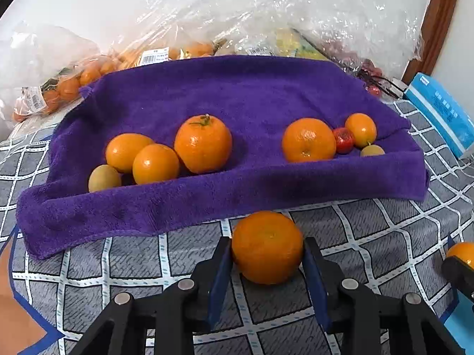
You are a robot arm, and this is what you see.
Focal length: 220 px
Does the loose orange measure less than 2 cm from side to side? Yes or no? No
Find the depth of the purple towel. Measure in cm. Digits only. 23.9
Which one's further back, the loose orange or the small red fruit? small red fruit
